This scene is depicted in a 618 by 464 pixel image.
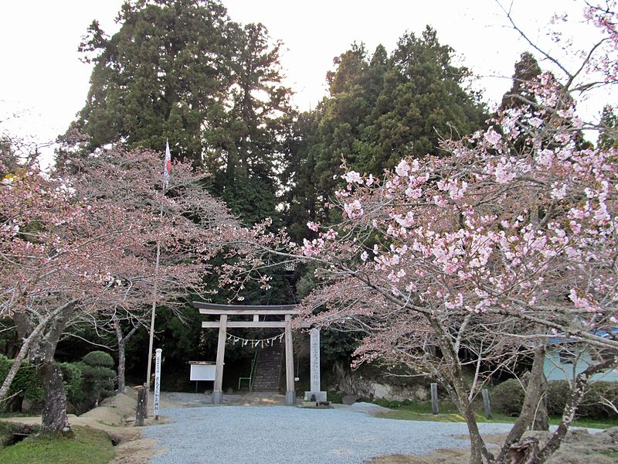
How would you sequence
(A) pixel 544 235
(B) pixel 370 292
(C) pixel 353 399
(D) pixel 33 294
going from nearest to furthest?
(A) pixel 544 235
(D) pixel 33 294
(B) pixel 370 292
(C) pixel 353 399

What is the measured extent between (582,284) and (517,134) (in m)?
1.70

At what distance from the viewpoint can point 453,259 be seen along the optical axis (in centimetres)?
325

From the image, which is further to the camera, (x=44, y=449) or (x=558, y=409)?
(x=558, y=409)

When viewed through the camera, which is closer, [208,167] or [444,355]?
[444,355]

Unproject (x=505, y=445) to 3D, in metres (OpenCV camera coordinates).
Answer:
(1.92, 2.09, 4.18)

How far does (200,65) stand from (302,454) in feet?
53.0

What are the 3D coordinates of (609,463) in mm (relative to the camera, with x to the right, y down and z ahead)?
(3619, 2790, 5145)

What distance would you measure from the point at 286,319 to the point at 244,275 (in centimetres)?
287

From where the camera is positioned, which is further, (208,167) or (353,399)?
(208,167)

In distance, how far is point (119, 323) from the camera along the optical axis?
1338cm

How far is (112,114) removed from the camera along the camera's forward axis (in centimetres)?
1576

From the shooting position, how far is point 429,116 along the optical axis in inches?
590

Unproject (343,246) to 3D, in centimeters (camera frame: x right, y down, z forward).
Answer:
(35, 14, 432)

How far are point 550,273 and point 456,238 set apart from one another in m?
1.36

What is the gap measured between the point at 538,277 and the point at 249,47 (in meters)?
20.2

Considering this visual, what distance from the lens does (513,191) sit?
3.44 metres

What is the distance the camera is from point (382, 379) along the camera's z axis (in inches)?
530

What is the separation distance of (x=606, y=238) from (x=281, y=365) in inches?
594

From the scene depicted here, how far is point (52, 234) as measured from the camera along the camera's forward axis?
14.2 feet

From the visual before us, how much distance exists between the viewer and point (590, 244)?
3607 millimetres

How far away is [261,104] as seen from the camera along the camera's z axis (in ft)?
68.7

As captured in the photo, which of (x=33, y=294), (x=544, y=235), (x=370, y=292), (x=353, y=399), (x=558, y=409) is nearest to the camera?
(x=544, y=235)
